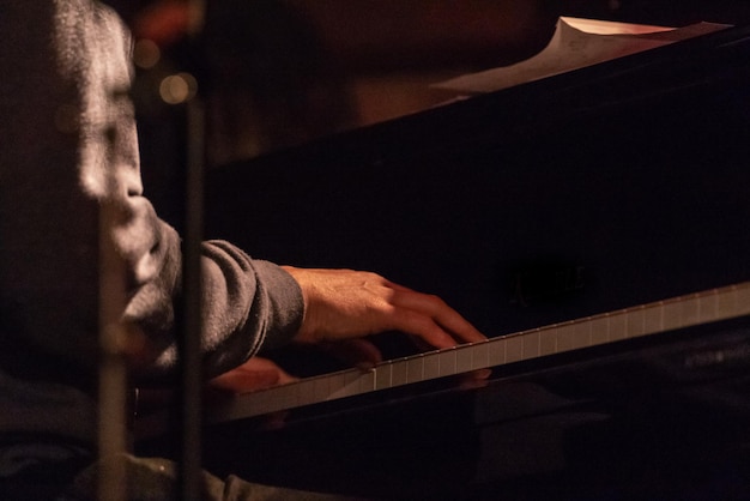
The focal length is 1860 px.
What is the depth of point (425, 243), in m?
1.749
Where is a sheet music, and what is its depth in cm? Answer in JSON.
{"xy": [578, 50], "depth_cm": 175.2}
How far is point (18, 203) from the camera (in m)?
1.713
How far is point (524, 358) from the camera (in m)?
1.569
